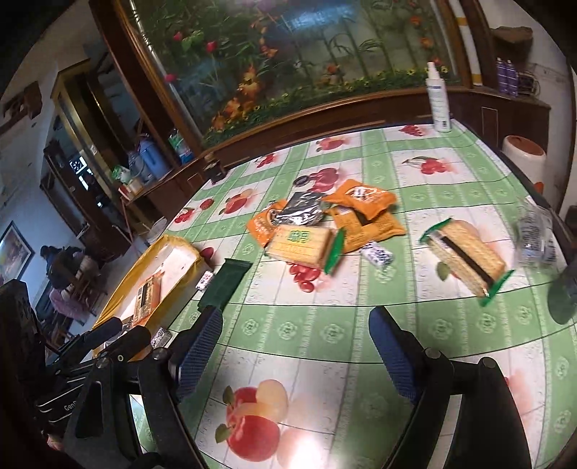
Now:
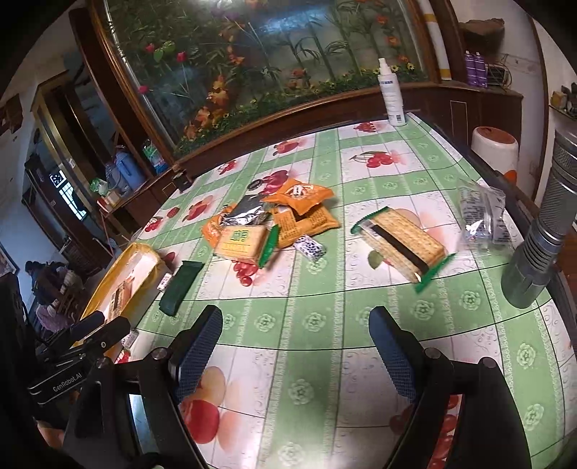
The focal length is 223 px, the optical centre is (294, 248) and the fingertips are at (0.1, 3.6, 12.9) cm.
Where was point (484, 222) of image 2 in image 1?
[538, 242]
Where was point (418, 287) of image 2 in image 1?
[484, 301]
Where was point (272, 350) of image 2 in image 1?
[343, 364]
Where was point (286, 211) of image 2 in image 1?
[347, 214]
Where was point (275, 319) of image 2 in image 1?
[345, 330]
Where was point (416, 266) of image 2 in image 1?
[485, 281]
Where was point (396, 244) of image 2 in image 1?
[465, 257]
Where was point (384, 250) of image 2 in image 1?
[453, 263]
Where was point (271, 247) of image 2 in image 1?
[336, 251]
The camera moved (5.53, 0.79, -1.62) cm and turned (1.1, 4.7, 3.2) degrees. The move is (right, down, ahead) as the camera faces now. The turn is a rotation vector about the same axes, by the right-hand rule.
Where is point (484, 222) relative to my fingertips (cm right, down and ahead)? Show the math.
Match in image 1: (538, 242)
Lens distortion: too large to triangulate
Estimated depth: about 15.6 cm
Right of the camera: about 18.5 cm
Down from the camera: about -2.5 cm
Offset = (right, down, depth) - fingertips = (18.5, -2.5, 15.6) - (0.1, 3.6, 12.9) = (18.4, -6.1, 2.7) cm
Between the fingers? no
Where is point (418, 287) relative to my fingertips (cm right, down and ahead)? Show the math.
Match in image 1: (484, 301)
Lens distortion: too large to triangulate
Estimated depth: about 17.3 cm
Right of the camera: about 11.0 cm
Down from the camera: about 3.5 cm
Offset = (right, down, depth) - fingertips = (11.0, 3.5, 17.3) - (0.1, 3.6, 12.9) = (10.9, -0.1, 4.4) cm
Between the fingers? no
